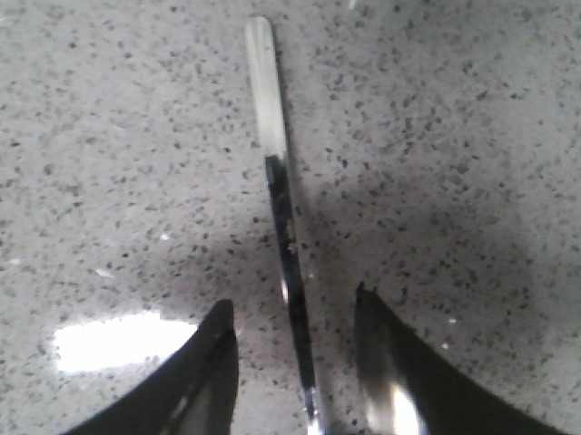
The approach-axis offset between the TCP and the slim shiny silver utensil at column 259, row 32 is 5.7 centimeters.
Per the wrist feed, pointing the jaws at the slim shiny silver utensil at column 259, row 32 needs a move up.
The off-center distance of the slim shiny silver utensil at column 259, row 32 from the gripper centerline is 1.3 centimeters left.
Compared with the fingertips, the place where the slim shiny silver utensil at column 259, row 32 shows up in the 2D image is higher.
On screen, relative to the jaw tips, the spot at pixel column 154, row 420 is lower.
